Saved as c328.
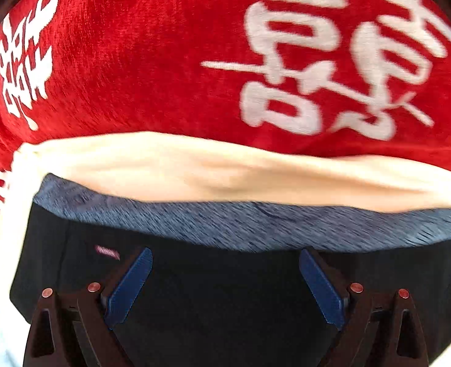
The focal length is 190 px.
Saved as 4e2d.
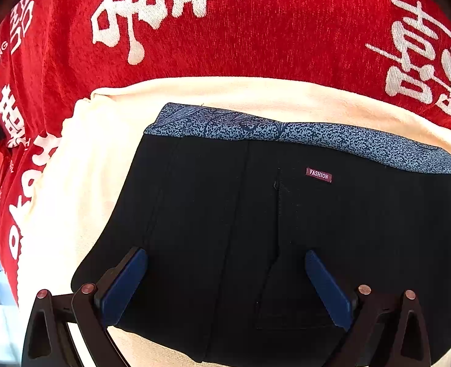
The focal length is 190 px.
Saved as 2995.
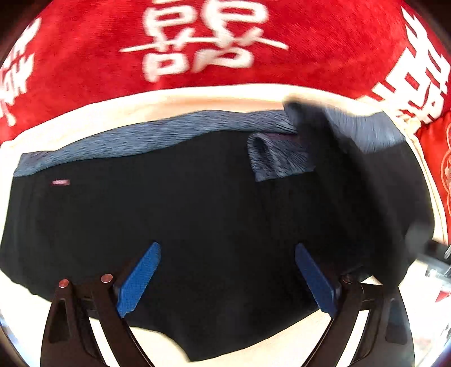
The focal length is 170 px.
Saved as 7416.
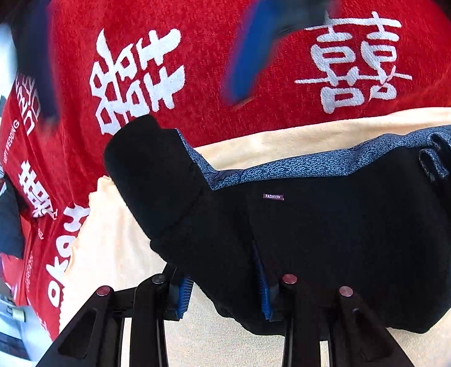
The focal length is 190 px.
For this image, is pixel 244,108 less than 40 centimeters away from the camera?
yes
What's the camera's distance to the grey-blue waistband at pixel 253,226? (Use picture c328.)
around 14.2 centimeters
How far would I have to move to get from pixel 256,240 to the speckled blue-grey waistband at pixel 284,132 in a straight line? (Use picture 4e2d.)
around 10.3 centimeters
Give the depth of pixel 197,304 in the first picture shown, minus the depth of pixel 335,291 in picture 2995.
6.7 centimeters
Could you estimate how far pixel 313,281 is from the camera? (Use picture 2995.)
around 8.2 centimeters
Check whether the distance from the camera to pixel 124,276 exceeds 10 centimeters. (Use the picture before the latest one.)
no
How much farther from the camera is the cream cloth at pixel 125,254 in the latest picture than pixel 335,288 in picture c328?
17.6 centimeters
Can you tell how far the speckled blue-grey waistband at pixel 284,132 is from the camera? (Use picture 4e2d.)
around 17.1 centimeters
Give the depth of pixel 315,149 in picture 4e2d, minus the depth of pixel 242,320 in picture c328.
4.8 centimeters
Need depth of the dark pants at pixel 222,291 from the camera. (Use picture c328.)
around 12.9 centimeters
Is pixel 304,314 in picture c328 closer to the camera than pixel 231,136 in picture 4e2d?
yes
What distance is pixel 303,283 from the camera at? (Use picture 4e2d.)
around 12.1 centimeters
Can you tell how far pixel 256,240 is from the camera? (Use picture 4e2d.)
around 14.2 centimeters
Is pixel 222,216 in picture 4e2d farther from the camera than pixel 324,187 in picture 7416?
no
